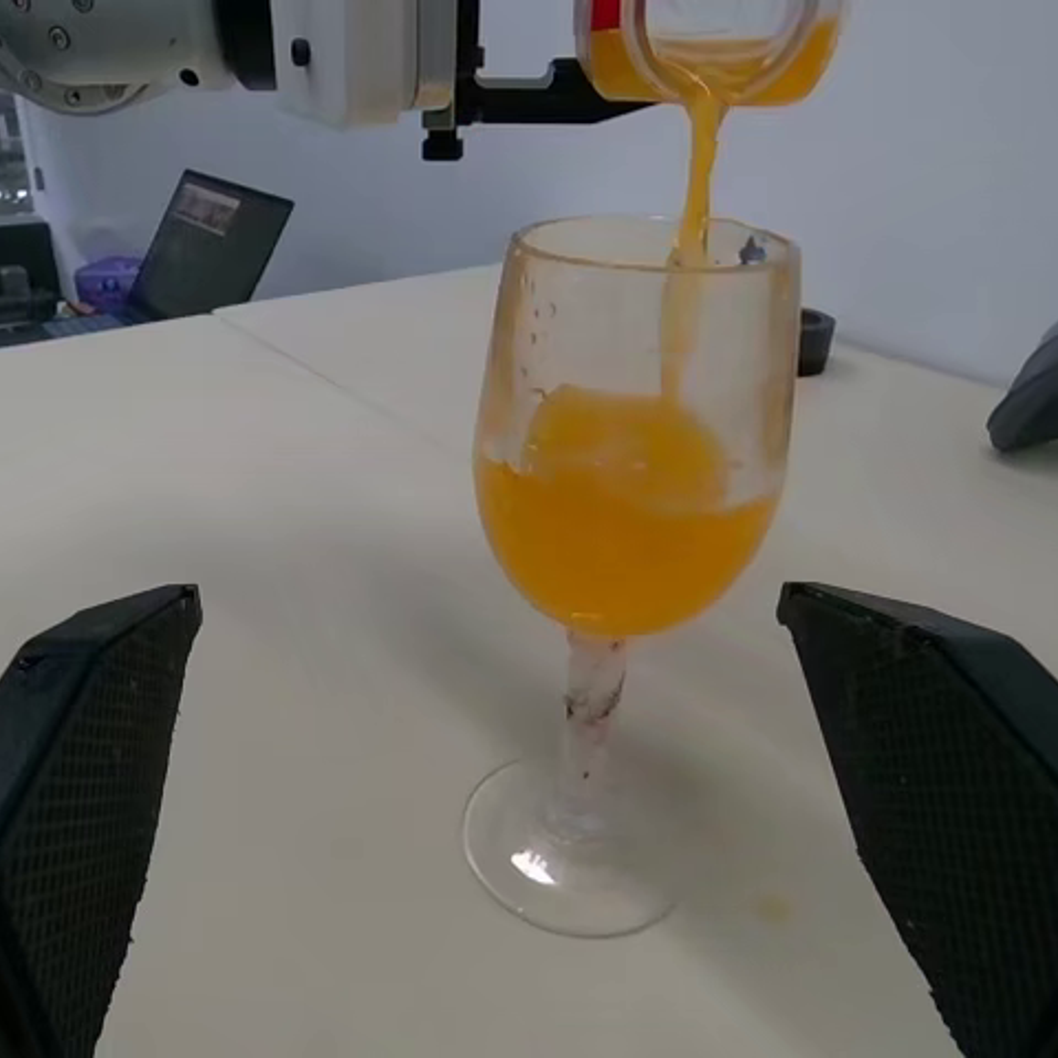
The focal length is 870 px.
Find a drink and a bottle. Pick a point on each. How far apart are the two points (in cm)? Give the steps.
Drink: pixel (618, 530), depth ≈ 17.7 cm
Bottle: pixel (642, 60), depth ≈ 17.3 cm
Offset in the image plane ≈ 9.5 cm
Depth offset = 17.7 − 17.3 = 0.4 cm
Straight-line distance = √(offset in the image plane² + depth offset²) = √(9.5² + 0.4²) = 9.5 cm
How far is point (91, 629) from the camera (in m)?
0.082
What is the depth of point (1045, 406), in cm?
45.9
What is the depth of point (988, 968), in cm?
6.8
